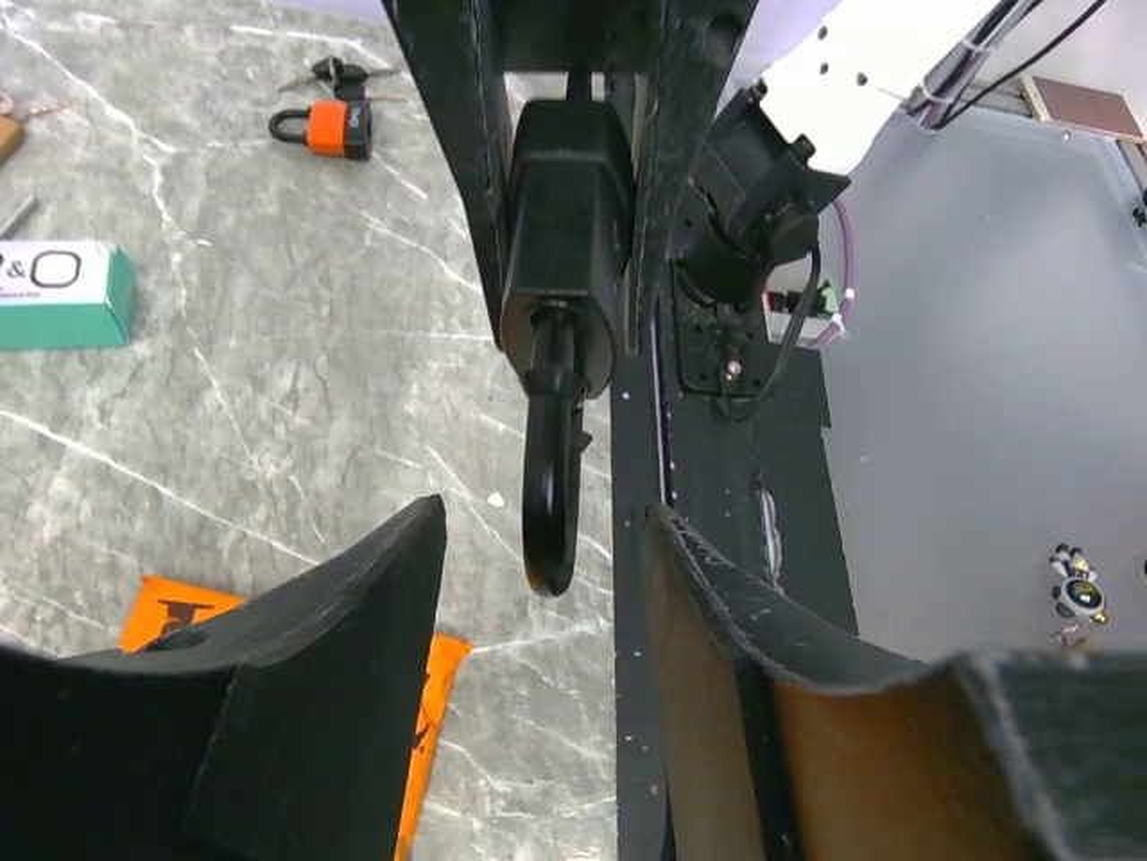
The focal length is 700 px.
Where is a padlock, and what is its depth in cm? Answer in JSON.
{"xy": [336, 130], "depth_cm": 50.5}
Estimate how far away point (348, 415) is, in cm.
43.1
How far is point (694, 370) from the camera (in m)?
0.49
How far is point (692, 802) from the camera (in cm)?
8.7
